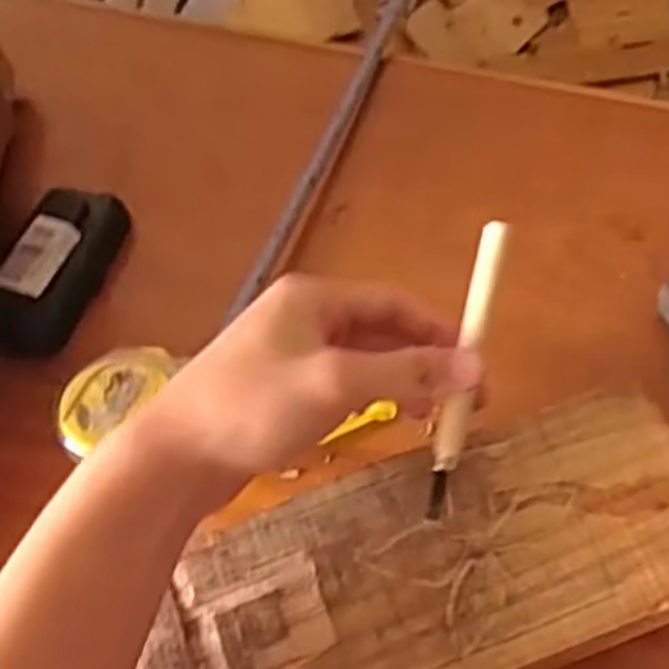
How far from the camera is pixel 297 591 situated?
367mm

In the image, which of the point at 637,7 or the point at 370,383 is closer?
the point at 370,383

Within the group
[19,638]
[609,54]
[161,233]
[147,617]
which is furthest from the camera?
[609,54]

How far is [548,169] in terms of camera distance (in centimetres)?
53.3

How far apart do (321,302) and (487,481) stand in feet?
0.37

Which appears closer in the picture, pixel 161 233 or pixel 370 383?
pixel 370 383

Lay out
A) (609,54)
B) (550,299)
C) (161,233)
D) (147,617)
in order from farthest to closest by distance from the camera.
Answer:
(609,54) > (161,233) > (550,299) > (147,617)

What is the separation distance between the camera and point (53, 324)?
0.51 meters

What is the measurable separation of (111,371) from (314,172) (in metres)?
0.17

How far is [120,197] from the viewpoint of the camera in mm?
558

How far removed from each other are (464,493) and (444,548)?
28 millimetres

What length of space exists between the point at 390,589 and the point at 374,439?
4.04 inches

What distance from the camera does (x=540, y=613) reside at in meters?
0.34

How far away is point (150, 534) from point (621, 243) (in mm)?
324

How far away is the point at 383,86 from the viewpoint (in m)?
0.58

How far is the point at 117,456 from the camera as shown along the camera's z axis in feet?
1.01

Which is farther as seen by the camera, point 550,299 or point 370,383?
point 550,299

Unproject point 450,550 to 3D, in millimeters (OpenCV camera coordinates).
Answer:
(51, 96, 364)

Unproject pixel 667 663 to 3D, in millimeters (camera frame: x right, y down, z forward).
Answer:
(153, 151, 356)

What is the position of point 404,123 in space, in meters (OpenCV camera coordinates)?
(0.048, -0.132, 0.565)

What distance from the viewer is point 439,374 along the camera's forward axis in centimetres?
33.8

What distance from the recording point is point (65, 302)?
20.33 inches

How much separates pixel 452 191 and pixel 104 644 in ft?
1.13
